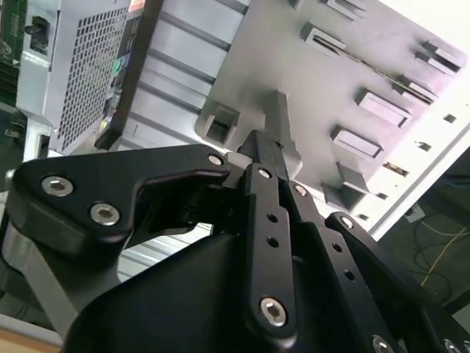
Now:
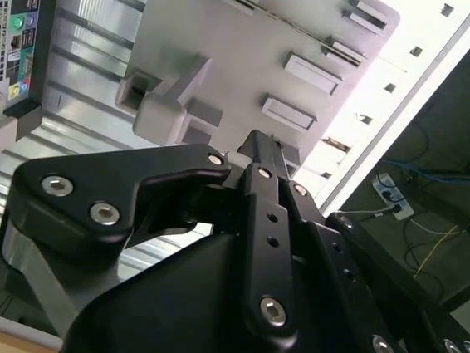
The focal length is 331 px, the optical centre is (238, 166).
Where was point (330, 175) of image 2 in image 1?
[386, 196]
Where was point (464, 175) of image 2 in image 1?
out of view
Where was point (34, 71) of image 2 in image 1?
[120, 105]
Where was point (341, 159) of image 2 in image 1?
[399, 183]
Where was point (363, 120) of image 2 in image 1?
[421, 146]
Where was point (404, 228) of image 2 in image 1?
[415, 230]
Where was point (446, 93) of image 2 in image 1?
hidden
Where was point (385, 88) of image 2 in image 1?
[445, 118]
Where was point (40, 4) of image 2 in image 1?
[133, 46]
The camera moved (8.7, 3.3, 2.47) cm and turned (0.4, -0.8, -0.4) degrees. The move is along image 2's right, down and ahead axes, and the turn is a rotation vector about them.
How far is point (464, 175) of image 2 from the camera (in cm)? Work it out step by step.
In image 1: out of view, so can't triangulate
Depth: about 118.9 cm
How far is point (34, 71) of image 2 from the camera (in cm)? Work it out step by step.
In image 1: (120, 105)
Lens distortion: small
Corrected for the turn = (120, 105) rotated by (-0.4, 0.8, 0.4) degrees = (126, 107)
Shift in x = 126 - 34 = 92 px
Pixels from centre = 126 - 238 = -112 px
Depth = (focal length * move right - pixels from centre * move ahead) / shift = (331 * 8.7 - (-112) * 2.47) / 92 = (2879.7 - (-276.64)) / 92 = 3156.34 / 92 = 34.3 cm
